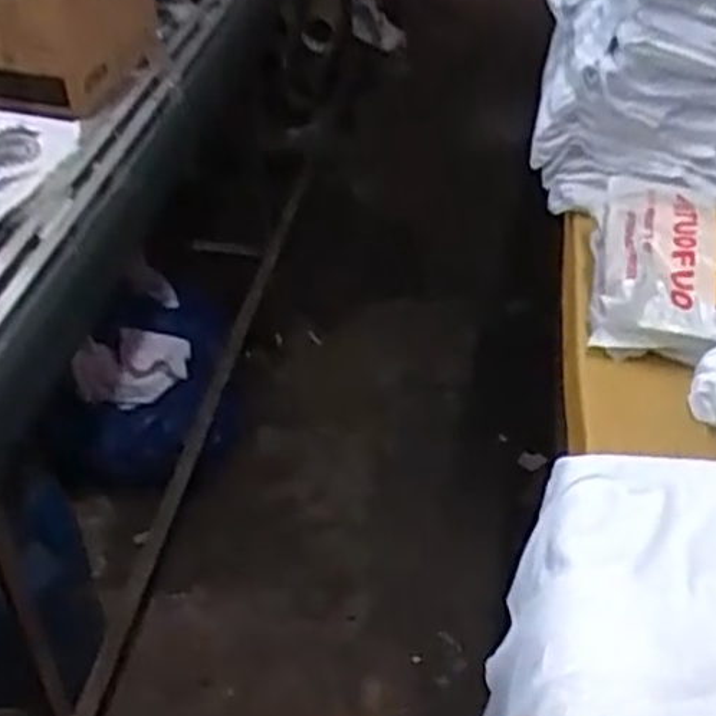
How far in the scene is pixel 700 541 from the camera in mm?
873

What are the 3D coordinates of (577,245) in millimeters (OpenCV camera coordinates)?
(331, -162, 1456)

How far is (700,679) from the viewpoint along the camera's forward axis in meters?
0.728

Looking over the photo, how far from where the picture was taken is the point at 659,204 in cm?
132.0

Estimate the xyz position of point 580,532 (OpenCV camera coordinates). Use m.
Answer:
(0.213, 0.167, 0.892)

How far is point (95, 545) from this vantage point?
1.875 meters

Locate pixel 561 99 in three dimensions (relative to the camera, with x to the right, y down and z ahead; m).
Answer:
(0.318, -0.383, 1.539)

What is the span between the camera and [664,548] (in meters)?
0.859

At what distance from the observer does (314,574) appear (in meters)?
1.796

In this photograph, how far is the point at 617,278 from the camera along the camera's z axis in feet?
3.927

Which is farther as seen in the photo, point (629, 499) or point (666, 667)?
point (629, 499)

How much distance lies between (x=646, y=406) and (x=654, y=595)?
431mm

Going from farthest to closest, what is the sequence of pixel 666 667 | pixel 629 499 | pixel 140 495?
pixel 140 495 > pixel 629 499 > pixel 666 667

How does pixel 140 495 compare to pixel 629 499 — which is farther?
pixel 140 495

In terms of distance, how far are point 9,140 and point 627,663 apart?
948 mm

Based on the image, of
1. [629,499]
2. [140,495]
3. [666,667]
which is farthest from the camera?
[140,495]

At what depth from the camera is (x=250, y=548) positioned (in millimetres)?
1832

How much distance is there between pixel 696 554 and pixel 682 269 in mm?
472

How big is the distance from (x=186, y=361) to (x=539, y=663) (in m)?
1.341

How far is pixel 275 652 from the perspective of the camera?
1.722 m

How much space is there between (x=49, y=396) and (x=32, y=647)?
0.347 m

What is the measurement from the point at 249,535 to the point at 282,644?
22.6cm
